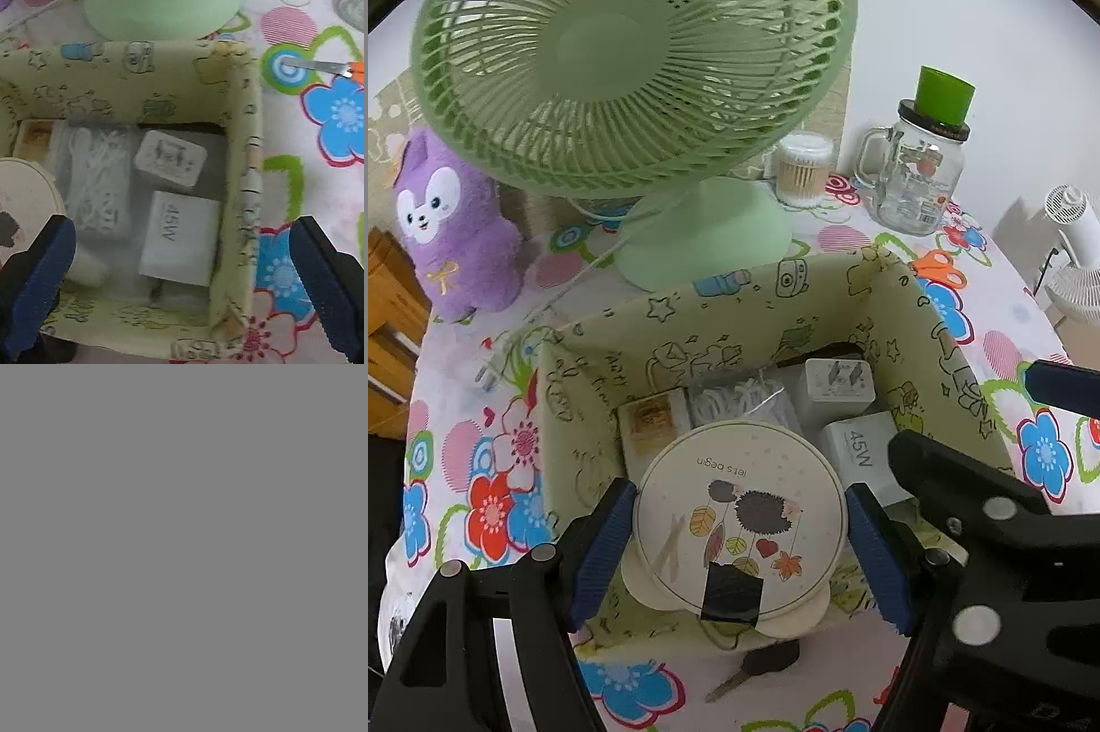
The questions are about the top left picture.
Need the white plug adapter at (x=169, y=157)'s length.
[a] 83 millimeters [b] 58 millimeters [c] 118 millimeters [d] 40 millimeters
[d] 40 millimeters

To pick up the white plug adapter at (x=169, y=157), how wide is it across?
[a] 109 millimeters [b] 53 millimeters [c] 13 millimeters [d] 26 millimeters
[d] 26 millimeters

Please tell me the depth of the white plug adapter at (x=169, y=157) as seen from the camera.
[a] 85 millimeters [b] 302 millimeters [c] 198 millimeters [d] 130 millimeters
[c] 198 millimeters

